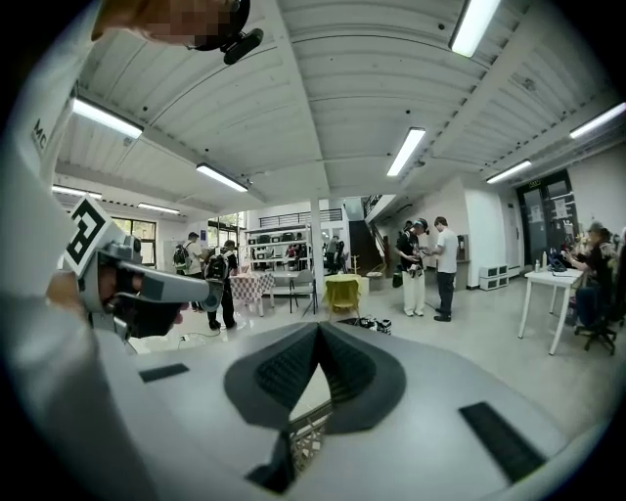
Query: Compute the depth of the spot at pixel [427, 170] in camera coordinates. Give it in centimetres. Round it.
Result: Approximately 266 cm.
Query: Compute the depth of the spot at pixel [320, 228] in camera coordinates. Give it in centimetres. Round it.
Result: Approximately 398 cm.
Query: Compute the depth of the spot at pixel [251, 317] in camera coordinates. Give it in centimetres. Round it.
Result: Approximately 248 cm.
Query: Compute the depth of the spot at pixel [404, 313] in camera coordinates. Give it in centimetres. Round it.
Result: Approximately 220 cm.
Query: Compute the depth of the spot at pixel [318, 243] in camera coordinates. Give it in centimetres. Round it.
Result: Approximately 398 cm.
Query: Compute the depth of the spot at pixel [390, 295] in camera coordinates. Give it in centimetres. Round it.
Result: Approximately 321 cm.
